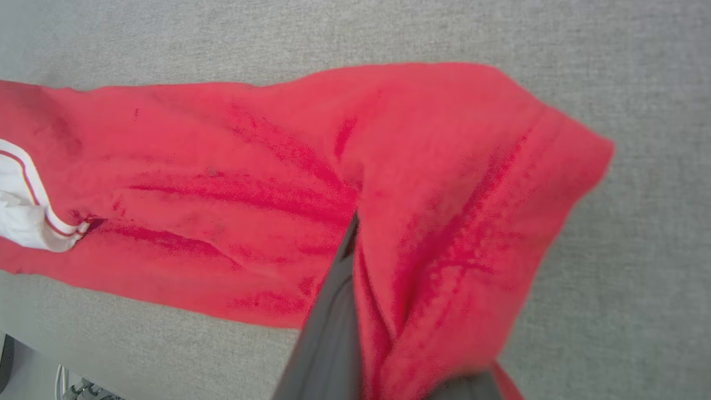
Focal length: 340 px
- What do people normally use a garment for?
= It is worn on the body for covering and warmth.
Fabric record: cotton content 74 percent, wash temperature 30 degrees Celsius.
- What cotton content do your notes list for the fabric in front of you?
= 74 percent
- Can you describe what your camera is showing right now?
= A red piece of fabric with a white section at the left lies on a grey textured surface, with my dark gripper fingers at its near edge.
- What's the camera's distance to the point near (699, 220)? Answer in inches. A rough figure will do.
= 4
- Is the separation between the spot at (446, 59) and the camera under 3 inches?
= no
